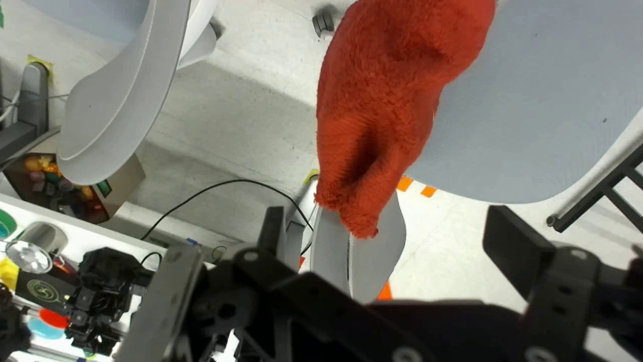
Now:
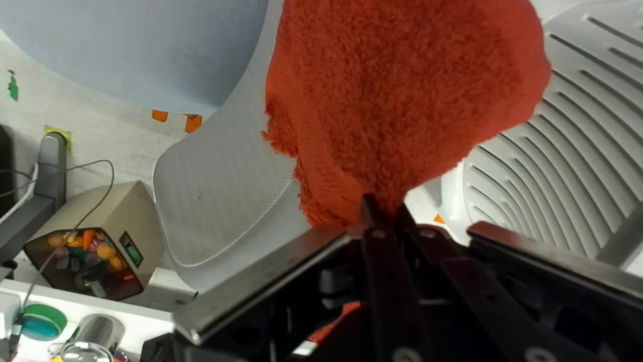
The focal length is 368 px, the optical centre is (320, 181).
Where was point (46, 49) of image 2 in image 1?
out of view
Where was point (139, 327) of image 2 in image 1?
[80, 239]
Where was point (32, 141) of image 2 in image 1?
[16, 68]
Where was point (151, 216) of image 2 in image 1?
hidden
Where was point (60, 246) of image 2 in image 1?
[36, 169]
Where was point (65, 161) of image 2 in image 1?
[47, 91]
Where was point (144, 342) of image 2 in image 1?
[85, 252]
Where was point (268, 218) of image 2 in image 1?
[119, 117]
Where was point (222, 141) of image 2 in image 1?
[122, 60]
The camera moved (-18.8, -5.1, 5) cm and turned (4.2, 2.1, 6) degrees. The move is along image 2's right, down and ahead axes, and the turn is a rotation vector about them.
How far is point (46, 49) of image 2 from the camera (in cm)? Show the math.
Match in image 1: out of view, so can't triangulate
Depth ≈ 65.2 cm
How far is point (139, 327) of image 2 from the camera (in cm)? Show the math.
Match in image 1: (80, 239)
Lens distortion: small
Without the rotation = (80, 239) rotated by (-4.2, -2.1, -6) degrees = (65, 296)
Shift in x = 65 − 139 = -74 px
Pixels from centre = 65 − 320 = -255 px
Depth = (focal length × move right − pixels from centre × move ahead) ÷ shift = (368 × (-18.8) − (-255) × 5) ÷ (-74) = (-6918.4 − (-1275)) ÷ (-74) = -5643.4 ÷ (-74) = 76.3 cm
